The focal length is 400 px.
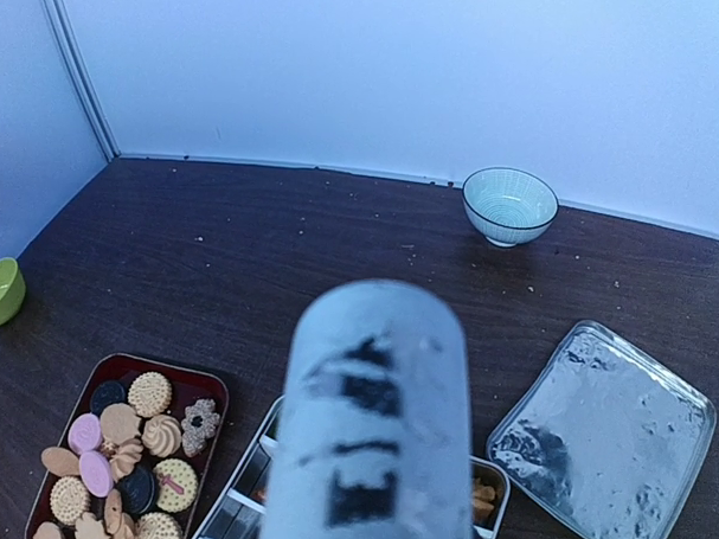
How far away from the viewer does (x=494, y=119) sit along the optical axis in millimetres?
478

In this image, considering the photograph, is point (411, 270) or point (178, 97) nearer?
point (411, 270)

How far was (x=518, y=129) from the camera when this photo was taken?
47.7 cm

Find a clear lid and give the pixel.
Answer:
(603, 437)

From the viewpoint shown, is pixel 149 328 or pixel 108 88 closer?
pixel 149 328

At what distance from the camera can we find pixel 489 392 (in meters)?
0.337

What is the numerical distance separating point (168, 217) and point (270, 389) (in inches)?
13.04

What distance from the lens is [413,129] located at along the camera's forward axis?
52.7cm

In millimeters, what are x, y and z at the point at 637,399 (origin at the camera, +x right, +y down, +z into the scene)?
(264, 125, 306)

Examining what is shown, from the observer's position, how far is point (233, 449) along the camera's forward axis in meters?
0.315

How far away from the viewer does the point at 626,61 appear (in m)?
0.359

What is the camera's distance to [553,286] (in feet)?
1.347

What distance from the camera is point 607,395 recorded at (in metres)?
0.315

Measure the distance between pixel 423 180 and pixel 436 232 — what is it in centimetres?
12.1

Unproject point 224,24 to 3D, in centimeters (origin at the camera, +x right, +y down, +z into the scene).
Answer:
(-19.3, -34.9, 47.8)

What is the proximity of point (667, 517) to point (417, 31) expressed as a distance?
570 millimetres

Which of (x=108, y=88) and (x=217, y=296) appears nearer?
(x=217, y=296)
